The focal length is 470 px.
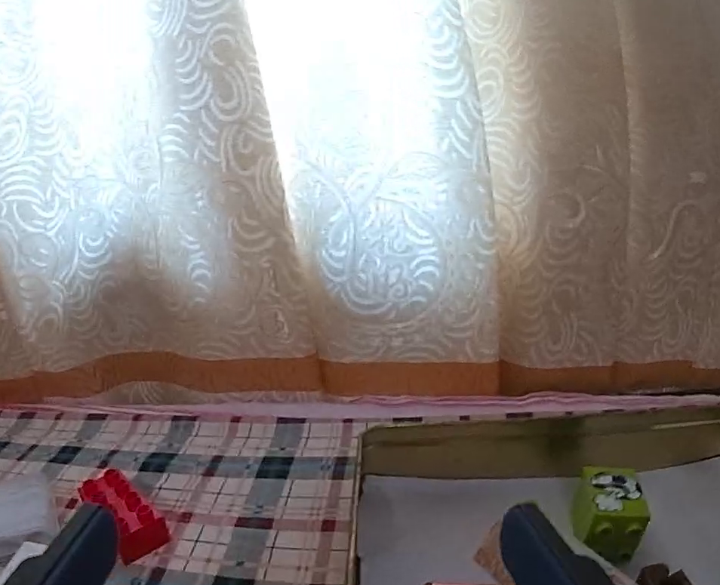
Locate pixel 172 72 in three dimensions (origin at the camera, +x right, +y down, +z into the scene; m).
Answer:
(-0.124, -0.160, 0.280)

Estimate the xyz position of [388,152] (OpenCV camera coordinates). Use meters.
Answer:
(0.020, -0.094, 0.298)

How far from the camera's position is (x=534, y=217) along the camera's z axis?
0.322m

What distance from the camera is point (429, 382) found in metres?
0.357

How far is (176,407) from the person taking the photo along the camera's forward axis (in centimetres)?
35.1

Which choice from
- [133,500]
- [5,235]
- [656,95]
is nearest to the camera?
[133,500]

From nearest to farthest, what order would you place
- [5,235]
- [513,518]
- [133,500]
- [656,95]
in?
[513,518]
[133,500]
[656,95]
[5,235]

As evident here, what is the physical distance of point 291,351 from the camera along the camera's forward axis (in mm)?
353

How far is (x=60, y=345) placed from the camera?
349 mm

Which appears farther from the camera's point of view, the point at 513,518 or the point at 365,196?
the point at 365,196

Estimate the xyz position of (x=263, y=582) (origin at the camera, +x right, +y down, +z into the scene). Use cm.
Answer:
(-4.4, 13.5, 18.3)

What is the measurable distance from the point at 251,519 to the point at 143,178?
0.268 m

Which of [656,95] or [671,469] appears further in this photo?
[656,95]

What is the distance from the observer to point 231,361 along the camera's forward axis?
0.357m

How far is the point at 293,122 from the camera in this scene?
30.3cm

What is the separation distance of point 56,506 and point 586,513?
30.9 cm

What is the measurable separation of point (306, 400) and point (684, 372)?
0.350 metres

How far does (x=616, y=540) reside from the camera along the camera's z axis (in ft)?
0.561

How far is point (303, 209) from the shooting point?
32.4 centimetres

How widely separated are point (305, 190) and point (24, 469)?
29.6cm

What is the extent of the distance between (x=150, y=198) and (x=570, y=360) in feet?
1.175

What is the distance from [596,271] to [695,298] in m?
0.111

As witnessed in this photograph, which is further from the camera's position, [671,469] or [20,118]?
[20,118]
